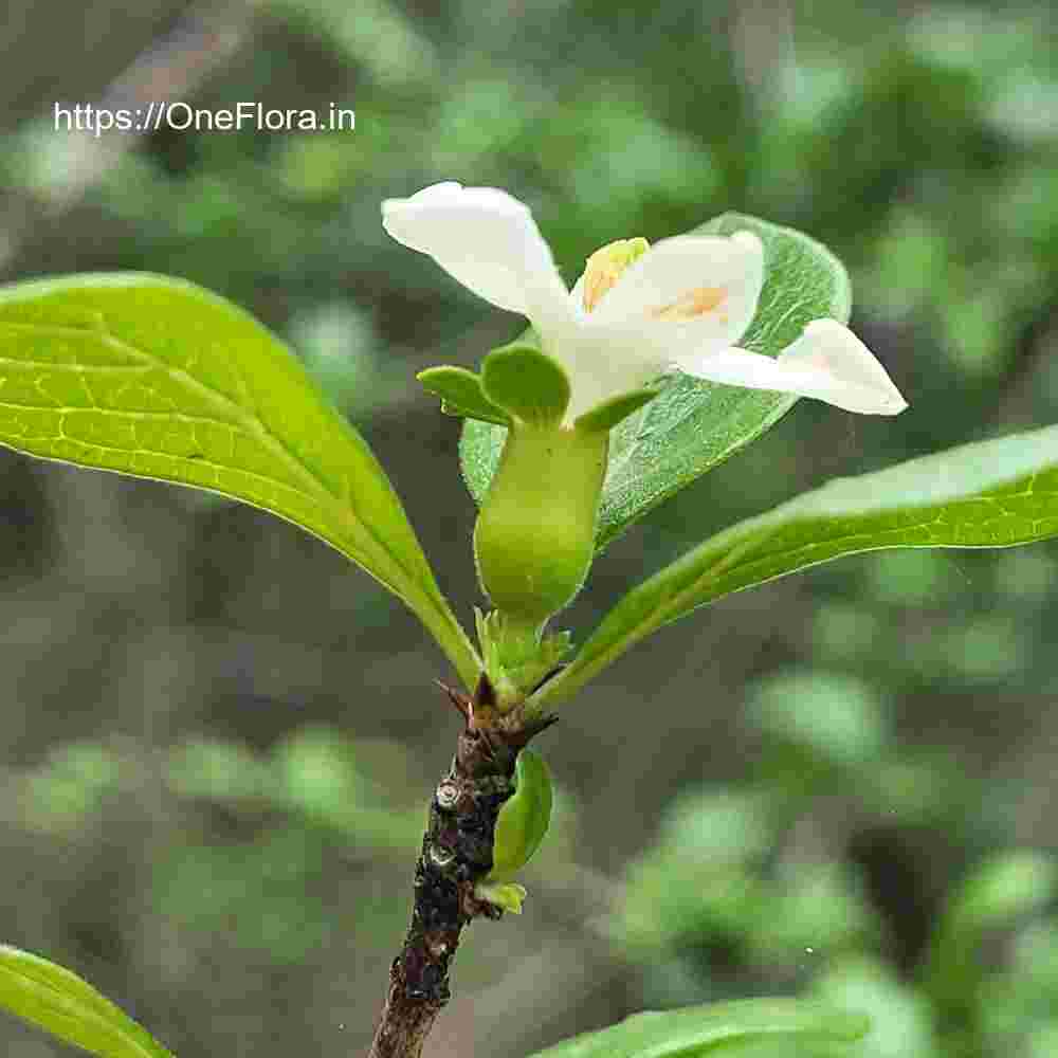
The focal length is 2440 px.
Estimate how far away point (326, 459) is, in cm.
12.8
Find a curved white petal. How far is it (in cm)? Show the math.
Location: (809, 370)
Edges: (678, 360), (892, 381)
Apparent size = sqrt((892 - 678)^2 + (381 - 360)^2) = 215 px
True size: about 1.2 cm
Distance = focal length * true size / apparent size = 2440 * 1.2 / 215 = 13.6 cm
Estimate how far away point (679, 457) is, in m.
0.146
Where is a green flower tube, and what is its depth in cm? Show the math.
Location: (540, 518)
Edges: (516, 620), (563, 427)
Apparent size = sqrt((563 - 516)^2 + (620 - 427)^2) = 199 px
True size: about 1.1 cm
Distance = focal length * true size / apparent size = 2440 * 1.1 / 199 = 13.5 cm
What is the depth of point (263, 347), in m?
0.120
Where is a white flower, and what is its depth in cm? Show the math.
Location: (636, 305)
Edges: (382, 216), (903, 398)
Apparent size = sqrt((903 - 382)^2 + (398 - 216)^2) = 552 px
True size: about 3.0 cm
Distance = focal length * true size / apparent size = 2440 * 3.0 / 552 = 13.3 cm
